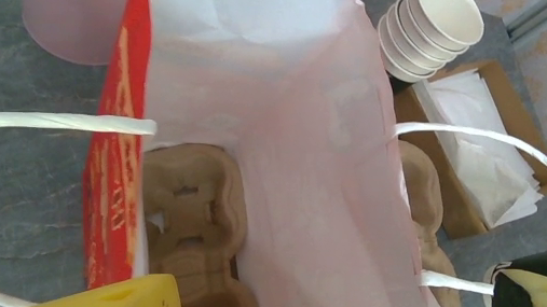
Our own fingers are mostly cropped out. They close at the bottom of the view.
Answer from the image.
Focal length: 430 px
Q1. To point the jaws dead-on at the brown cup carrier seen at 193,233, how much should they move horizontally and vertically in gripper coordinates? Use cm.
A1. 12.3 centimetres to the left, 16.6 centimetres down

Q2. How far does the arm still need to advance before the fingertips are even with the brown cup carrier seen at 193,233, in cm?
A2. about 22.7 centimetres

